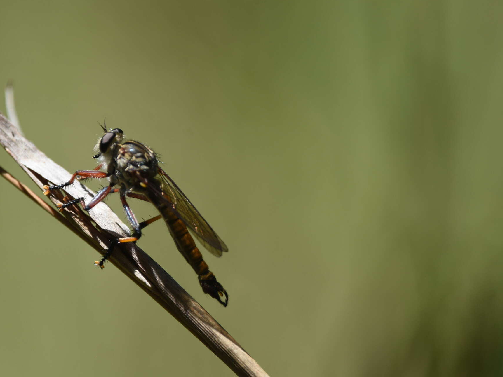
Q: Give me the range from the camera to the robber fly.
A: approx. 4.3 cm
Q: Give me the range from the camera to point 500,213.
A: approx. 5.8 cm
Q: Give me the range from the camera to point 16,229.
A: approx. 6.4 cm
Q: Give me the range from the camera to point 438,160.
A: approx. 6.2 cm
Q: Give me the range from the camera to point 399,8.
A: approx. 6.3 cm
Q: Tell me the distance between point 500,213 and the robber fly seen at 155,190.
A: approx. 4.9 cm
